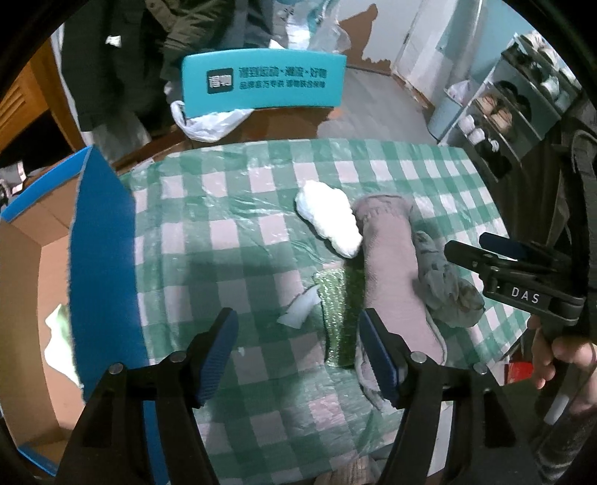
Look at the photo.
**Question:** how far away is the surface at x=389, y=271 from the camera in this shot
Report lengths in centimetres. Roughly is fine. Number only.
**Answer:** 19

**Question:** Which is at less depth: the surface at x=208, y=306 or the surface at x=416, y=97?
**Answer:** surface at x=208, y=306

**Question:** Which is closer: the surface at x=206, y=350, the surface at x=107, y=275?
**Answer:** surface at x=206, y=350

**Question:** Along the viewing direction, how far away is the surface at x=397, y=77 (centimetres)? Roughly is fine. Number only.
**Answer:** 127

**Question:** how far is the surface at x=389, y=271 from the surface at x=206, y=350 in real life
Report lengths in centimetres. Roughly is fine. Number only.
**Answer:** 16

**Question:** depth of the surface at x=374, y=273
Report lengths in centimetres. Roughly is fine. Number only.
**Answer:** 19

